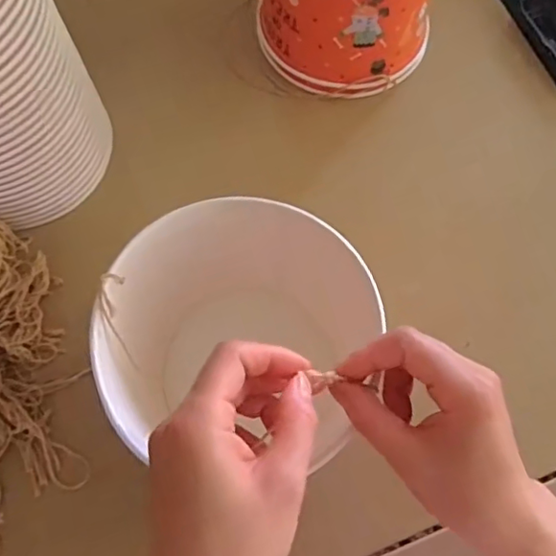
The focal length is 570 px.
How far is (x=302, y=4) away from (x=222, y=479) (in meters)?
0.378

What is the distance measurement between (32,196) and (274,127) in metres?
0.213

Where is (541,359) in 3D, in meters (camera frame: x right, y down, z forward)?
(0.207, 0.064, 0.443)

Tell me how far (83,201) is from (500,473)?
390 mm

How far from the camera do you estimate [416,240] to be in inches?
18.80

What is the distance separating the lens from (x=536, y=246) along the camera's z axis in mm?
463

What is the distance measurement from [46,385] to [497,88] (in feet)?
1.521

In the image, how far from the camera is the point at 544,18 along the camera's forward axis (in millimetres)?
548

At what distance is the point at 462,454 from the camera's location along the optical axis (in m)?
0.263

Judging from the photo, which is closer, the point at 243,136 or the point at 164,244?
the point at 164,244

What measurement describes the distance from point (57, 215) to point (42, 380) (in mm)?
138

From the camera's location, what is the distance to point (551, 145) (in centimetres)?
50.2

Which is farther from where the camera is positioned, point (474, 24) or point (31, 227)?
point (474, 24)

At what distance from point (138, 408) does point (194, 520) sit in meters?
0.134

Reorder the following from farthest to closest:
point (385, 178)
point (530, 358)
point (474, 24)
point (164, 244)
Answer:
point (474, 24), point (385, 178), point (530, 358), point (164, 244)

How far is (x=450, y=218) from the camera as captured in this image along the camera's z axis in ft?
1.562

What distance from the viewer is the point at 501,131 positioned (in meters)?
0.497

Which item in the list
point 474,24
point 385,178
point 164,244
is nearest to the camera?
point 164,244

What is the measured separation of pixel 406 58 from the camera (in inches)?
19.90

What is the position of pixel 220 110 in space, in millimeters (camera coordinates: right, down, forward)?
(-52, -156, 529)

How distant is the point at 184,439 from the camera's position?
23.1 cm

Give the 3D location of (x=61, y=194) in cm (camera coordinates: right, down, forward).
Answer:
(-17.4, -6.9, 47.2)

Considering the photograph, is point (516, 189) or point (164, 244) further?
point (516, 189)
